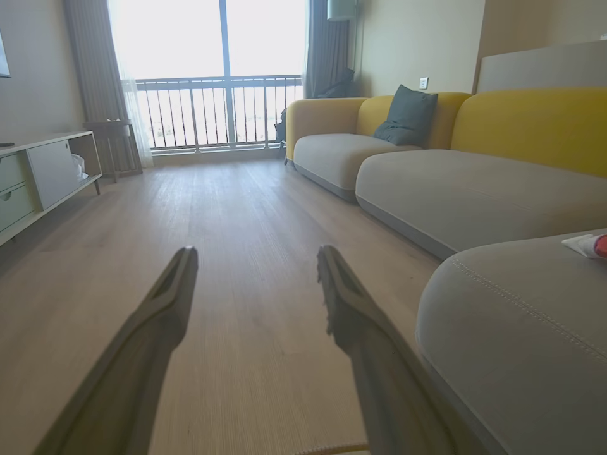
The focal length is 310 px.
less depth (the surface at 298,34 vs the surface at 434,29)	The surface at 434,29
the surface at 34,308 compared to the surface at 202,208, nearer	The surface at 34,308
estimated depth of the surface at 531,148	1.37 m
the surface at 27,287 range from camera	1.07 m
